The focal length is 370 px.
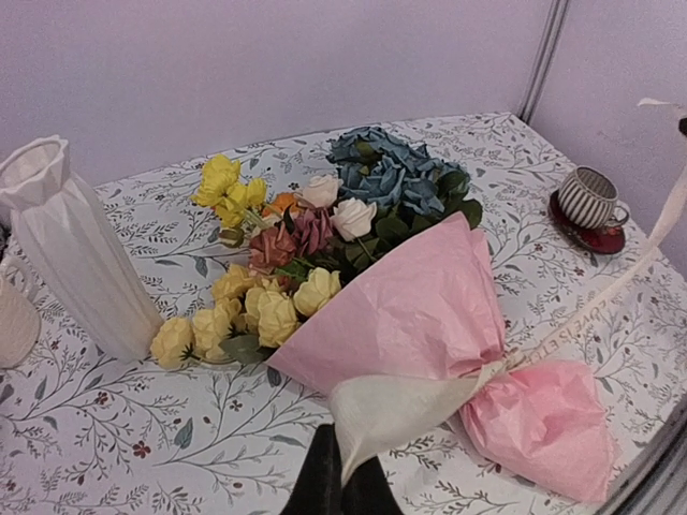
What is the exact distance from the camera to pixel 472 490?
0.281m

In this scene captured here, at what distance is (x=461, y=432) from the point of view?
322mm

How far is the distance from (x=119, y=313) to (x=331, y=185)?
24.9 cm

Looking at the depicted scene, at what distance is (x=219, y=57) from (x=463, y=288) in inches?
18.51

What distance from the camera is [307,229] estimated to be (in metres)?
0.343

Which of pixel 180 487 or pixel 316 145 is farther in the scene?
pixel 316 145

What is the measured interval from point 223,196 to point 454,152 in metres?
0.451

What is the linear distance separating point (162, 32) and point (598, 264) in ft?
2.448

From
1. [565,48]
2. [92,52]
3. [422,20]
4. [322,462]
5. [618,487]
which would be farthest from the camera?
[565,48]

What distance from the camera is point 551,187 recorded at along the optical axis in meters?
0.607

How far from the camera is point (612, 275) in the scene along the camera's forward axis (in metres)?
0.471

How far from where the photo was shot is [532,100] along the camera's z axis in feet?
2.555

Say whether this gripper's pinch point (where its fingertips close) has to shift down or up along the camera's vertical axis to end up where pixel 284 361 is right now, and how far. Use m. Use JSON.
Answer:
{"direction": "down", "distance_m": 0.043}

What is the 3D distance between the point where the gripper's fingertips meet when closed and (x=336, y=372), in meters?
0.209

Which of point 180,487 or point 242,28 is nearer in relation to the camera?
point 180,487

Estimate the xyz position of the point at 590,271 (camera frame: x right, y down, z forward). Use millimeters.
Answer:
(384, 29, 472)

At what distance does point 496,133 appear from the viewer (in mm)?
721

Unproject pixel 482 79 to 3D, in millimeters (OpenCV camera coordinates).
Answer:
(313, -382, 705)

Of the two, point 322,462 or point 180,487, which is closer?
point 322,462

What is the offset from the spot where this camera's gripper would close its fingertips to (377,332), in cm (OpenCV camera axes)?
(3.0, 1.2, 19.9)

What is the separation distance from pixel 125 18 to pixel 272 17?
21.8cm

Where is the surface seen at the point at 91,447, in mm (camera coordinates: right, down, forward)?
(-253, 198, 276)

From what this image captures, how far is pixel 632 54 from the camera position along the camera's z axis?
49.8 centimetres

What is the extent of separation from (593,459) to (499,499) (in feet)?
0.327

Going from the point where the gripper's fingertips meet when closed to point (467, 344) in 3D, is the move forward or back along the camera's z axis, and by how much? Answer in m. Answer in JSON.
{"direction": "forward", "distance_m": 0.196}

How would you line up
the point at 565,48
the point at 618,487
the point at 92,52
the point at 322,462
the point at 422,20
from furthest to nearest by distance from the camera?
the point at 565,48 > the point at 422,20 > the point at 92,52 > the point at 618,487 > the point at 322,462

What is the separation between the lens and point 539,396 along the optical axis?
0.315 metres
